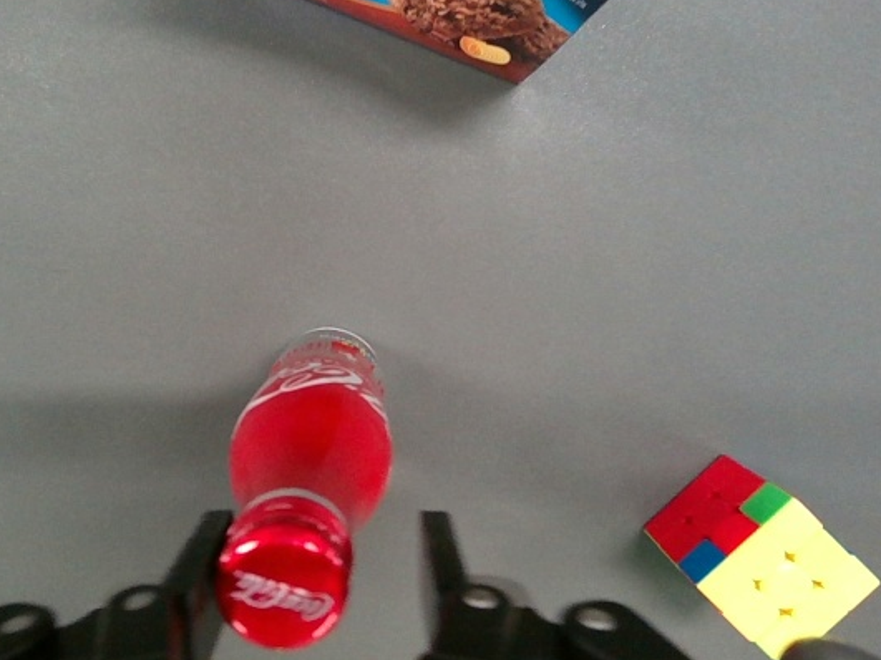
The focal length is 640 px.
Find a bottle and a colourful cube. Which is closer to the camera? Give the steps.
Bottle: at (309, 473), depth ≈ 15.1 cm
Colourful cube: at (760, 553), depth ≈ 26.4 cm
Compare the depths: 15.1 < 26.4
Answer: bottle
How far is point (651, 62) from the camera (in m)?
0.288
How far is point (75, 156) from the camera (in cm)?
29.4
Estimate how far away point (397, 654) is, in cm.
33.1
